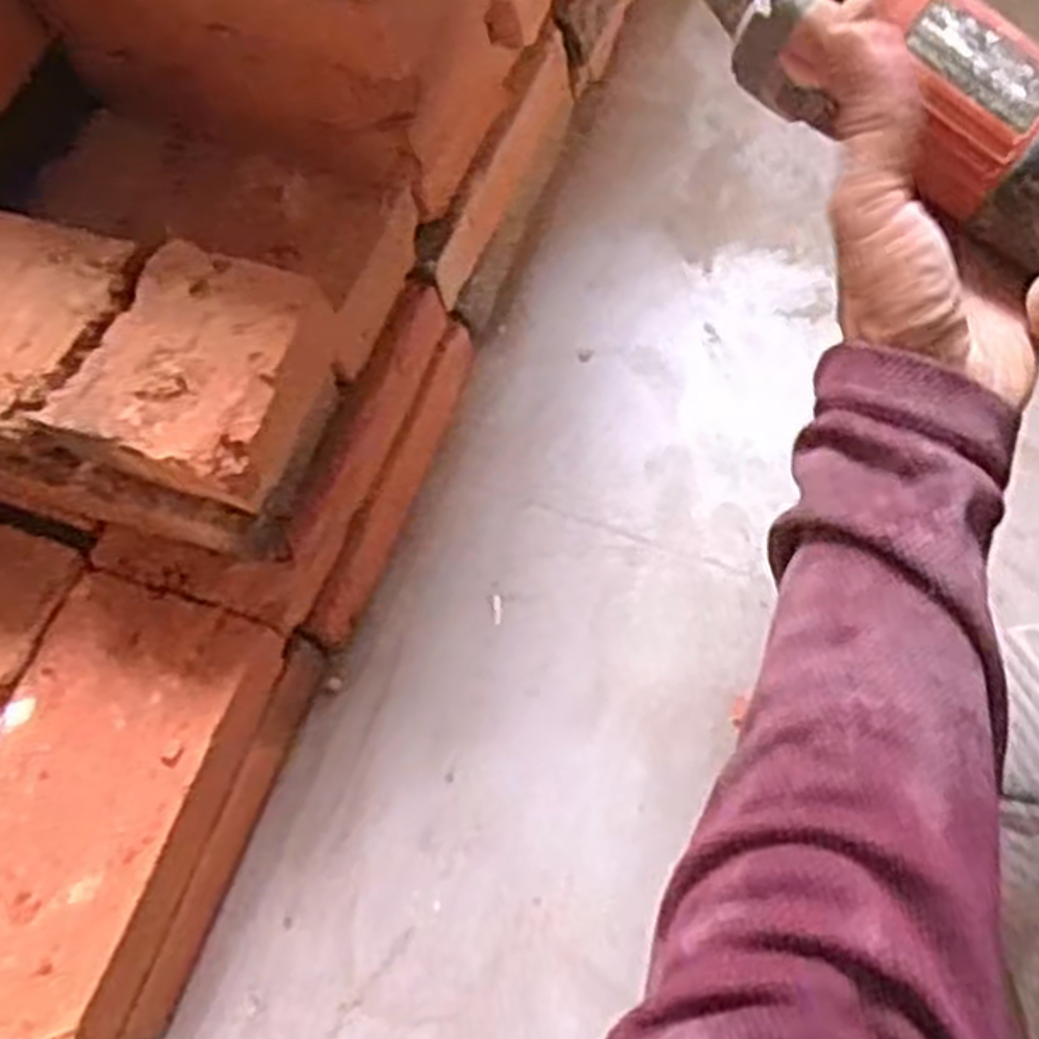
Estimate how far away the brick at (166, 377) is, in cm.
53.4
